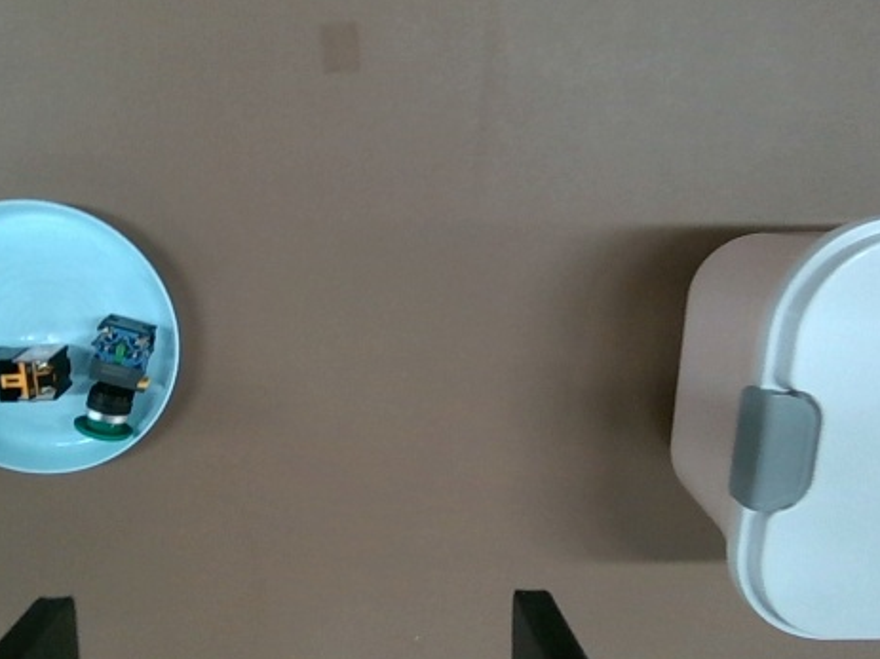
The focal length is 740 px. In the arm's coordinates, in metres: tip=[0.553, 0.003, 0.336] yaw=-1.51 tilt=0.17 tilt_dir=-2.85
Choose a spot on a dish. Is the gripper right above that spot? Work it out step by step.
Dish: at (19, 255)
Spot straight below the gripper: (309, 292)
Gap right in the picture ≈ -0.188 m
Gap up in the picture ≈ 0.031 m
Picture right, in the arm's axes = (cos(yaw), sin(yaw)) = (cos(-1.51), sin(-1.51)) = (0.061, -0.998)
Picture up, in the arm's axes = (-sin(yaw), cos(yaw)) = (0.998, 0.061)
Move = gap right × picture right + gap up × picture up = -0.188 × (0.061, -0.998) + 0.031 × (0.998, 0.061) = (0.019, 0.190) m
New position = tip + move = (0.553, 0.003) + (0.019, 0.190) = (0.572, 0.193) m
Distance to move = √(0.019² + 0.190²) = 0.191 m
Lined up (within 0.02 m)? 0.191 ≥ 0.02, so no
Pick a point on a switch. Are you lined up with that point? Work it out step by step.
Switch: at (12, 373)
Spot straight below the gripper: (309, 292)
Gap right in the picture ≈ -0.189 m
Gap up in the picture ≈ -0.039 m
Picture right, in the arm's axes = (cos(yaw), sin(yaw)) = (cos(-1.51), sin(-1.51)) = (0.061, -0.998)
Picture up, in the arm's axes = (-sin(yaw), cos(yaw)) = (0.998, 0.061)
Move = gap right × picture right + gap up × picture up = -0.189 × (0.061, -0.998) + (-0.039) × (0.998, 0.061) = (-0.050, 0.186) m
New position = tip + move = (0.553, 0.003) + (-0.050, 0.186) = (0.503, 0.189) m
Distance to move = √((-0.050)² + 0.186²) = 0.193 m
Lined up (within 0.02 m)? 0.193 ≥ 0.02, so no
